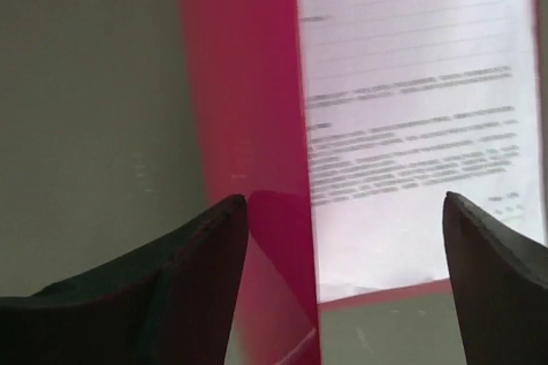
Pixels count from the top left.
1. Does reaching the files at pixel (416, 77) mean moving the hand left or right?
Hmm, right.
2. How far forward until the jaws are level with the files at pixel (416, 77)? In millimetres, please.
163 millimetres ahead.
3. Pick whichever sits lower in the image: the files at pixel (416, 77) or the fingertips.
In the image, the fingertips appear lower than the files at pixel (416, 77).
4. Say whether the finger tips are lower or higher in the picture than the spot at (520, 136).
In the picture, the finger tips appear lower than the spot at (520, 136).
